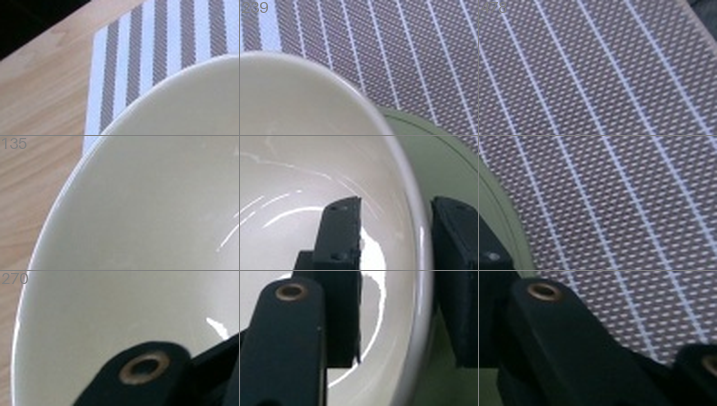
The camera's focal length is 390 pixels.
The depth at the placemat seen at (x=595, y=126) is 13.1 centimeters.
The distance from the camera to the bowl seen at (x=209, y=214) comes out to 17.3 centimeters.
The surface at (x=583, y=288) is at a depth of 11.8 centimeters.
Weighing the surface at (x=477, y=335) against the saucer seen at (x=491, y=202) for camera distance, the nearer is the surface at (x=477, y=335).
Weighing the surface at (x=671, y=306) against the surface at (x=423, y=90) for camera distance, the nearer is the surface at (x=671, y=306).
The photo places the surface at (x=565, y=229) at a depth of 12.5 centimeters.
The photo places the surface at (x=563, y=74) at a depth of 14.0 centimeters.
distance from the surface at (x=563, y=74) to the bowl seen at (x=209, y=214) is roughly 15.3 centimeters
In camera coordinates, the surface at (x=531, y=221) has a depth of 13.0 centimeters.
